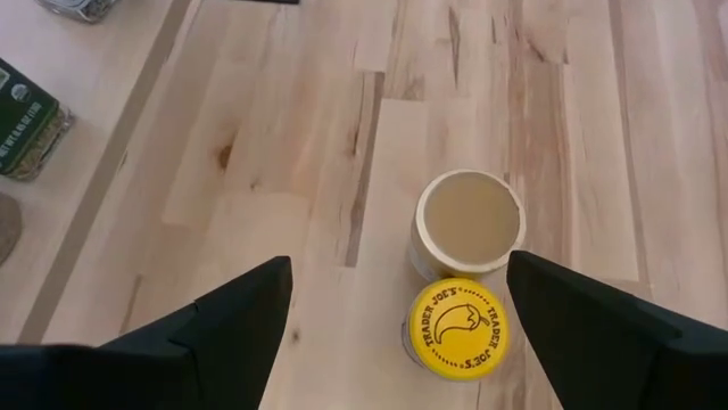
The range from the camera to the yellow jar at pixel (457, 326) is 17.8 centimeters.
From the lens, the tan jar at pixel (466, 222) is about 19.7 centimeters away.
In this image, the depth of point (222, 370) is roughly 6.7 centimeters.
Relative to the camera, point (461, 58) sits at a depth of 37.2 centimeters.
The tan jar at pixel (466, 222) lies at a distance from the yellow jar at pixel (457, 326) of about 5.4 centimeters.
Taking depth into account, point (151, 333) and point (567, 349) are 8.1 centimeters apart.
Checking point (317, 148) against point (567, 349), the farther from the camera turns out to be point (317, 148).
